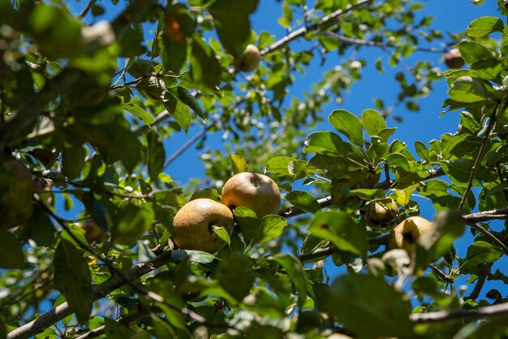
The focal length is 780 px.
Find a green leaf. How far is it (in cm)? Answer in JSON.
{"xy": [73, 279], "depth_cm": 77.3}
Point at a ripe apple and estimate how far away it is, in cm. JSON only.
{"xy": [252, 193], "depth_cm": 94.9}
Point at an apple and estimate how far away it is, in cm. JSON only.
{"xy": [201, 225], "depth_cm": 89.7}
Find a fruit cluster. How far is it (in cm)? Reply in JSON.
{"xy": [221, 213], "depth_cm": 91.3}
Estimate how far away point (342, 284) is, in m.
0.60
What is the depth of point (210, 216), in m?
0.90
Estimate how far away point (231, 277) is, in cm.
67.9
